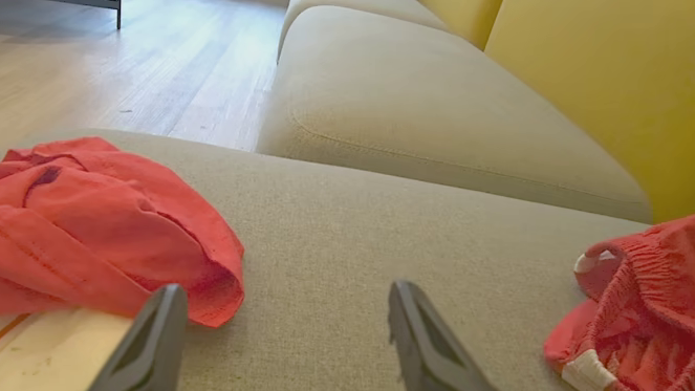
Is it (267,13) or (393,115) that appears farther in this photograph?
(267,13)

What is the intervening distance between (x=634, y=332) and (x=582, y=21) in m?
0.937

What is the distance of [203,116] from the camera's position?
1.413 metres

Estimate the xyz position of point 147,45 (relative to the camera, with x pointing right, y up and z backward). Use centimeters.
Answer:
(-74.5, 56.2, -185.2)

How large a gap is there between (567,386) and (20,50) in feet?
5.851

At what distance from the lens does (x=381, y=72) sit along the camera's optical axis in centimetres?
91.4

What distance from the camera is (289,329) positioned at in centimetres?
27.6

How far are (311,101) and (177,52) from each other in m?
1.311

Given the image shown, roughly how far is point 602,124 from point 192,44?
1.546 m

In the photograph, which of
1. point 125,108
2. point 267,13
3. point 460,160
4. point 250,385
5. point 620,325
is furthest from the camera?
point 267,13

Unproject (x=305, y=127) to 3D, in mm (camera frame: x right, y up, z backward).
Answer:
(-58, 92, -693)

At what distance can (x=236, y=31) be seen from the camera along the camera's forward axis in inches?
90.61

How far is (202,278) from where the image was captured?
0.264 m

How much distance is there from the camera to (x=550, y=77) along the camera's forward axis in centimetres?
113.2

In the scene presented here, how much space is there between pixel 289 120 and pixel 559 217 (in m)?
0.374

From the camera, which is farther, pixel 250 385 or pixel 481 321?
pixel 481 321

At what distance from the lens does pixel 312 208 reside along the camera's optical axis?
0.398 meters

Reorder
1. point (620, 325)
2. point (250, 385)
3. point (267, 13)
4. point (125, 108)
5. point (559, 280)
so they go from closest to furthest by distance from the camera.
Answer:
point (250, 385)
point (620, 325)
point (559, 280)
point (125, 108)
point (267, 13)

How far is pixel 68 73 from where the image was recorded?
4.763 ft

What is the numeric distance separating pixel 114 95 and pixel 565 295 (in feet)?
4.433

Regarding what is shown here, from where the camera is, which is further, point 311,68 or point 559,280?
point 311,68

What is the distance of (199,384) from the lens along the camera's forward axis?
233 millimetres

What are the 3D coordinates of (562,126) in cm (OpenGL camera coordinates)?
(35.1, 11.4, -90.3)
